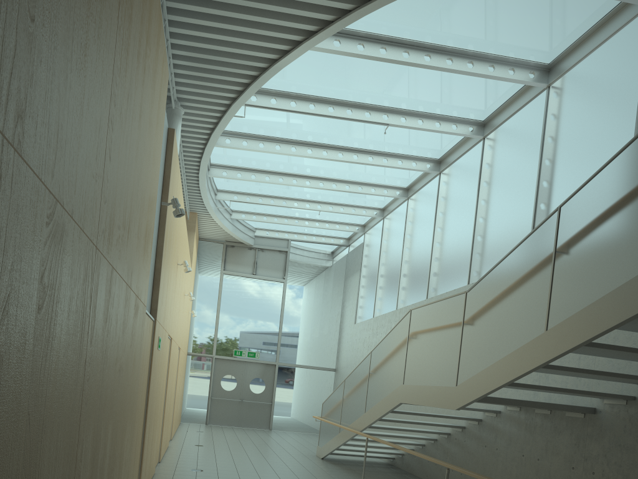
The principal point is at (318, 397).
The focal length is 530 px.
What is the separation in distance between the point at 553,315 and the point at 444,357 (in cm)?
186

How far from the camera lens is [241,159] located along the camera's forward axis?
10837mm

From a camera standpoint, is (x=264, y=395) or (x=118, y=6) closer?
(x=118, y=6)

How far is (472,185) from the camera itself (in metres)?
9.10

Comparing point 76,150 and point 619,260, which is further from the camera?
point 619,260

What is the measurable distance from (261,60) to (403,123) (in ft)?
9.83

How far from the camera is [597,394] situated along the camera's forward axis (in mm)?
5107

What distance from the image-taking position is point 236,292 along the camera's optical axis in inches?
648

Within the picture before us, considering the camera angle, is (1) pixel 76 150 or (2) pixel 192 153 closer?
(1) pixel 76 150

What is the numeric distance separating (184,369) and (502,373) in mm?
11478

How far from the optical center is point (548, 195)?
6959 millimetres

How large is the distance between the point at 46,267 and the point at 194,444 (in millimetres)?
9902

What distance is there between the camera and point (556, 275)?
4122 millimetres

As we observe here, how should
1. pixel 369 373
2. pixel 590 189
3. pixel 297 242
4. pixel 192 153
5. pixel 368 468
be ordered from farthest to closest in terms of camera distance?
1. pixel 297 242
2. pixel 368 468
3. pixel 192 153
4. pixel 369 373
5. pixel 590 189

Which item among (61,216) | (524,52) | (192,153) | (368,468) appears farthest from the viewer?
(368,468)

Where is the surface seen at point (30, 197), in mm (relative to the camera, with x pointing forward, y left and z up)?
(1594, 869, 604)

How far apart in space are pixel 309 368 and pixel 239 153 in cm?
769

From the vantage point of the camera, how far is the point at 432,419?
967cm

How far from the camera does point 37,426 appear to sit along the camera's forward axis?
189cm

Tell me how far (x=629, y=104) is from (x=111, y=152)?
18.6ft

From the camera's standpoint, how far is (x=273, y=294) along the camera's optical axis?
16714 mm

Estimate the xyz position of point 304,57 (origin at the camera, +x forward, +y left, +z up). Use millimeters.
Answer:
(7103, 188, 4564)

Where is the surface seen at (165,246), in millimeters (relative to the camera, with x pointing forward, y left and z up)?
(5929, 1720, 1695)
